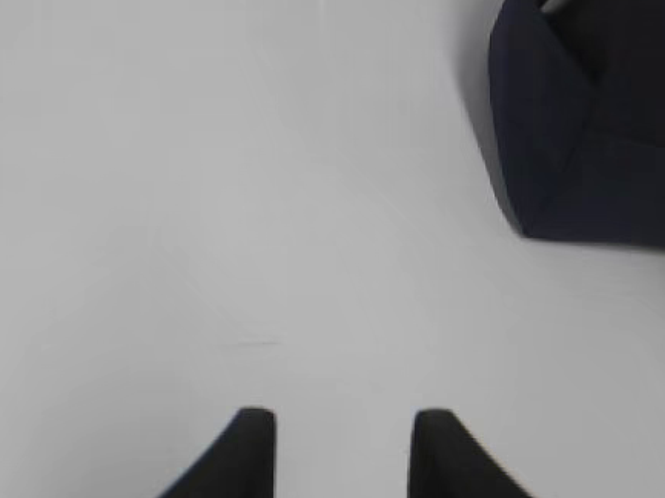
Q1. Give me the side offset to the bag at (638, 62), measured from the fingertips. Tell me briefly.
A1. Roughly 0.147 m to the right for the bag at (638, 62).

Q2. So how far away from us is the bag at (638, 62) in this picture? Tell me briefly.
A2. Approximately 0.383 m.

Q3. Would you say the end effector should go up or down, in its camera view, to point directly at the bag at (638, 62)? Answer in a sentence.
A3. Shift up, then it points at the bag at (638, 62).

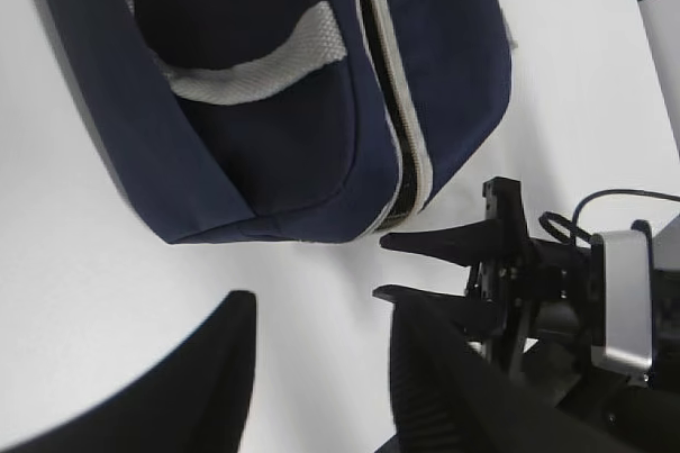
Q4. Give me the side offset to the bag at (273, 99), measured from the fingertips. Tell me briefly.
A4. Roughly 0.020 m to the left for the bag at (273, 99).

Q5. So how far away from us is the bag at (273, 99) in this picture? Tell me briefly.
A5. Approximately 0.205 m.

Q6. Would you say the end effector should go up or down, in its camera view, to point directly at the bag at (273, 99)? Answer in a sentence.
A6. Shift up, then it points at the bag at (273, 99).

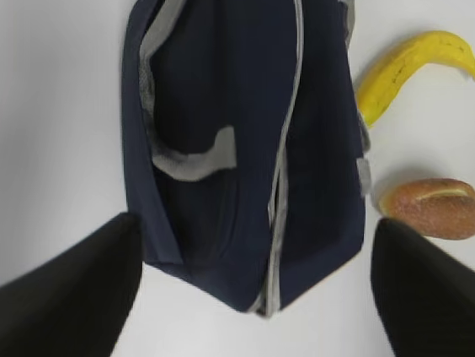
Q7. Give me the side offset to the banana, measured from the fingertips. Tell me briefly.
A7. Roughly 0.202 m to the right for the banana.

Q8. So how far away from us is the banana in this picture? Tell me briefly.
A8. Approximately 0.468 m.

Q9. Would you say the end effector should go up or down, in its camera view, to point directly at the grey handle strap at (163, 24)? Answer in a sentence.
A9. Shift up, then it points at the grey handle strap at (163, 24).

